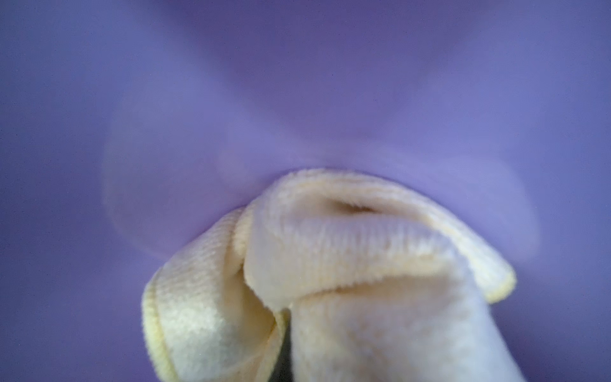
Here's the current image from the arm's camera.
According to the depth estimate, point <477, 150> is 6 cm from the camera.
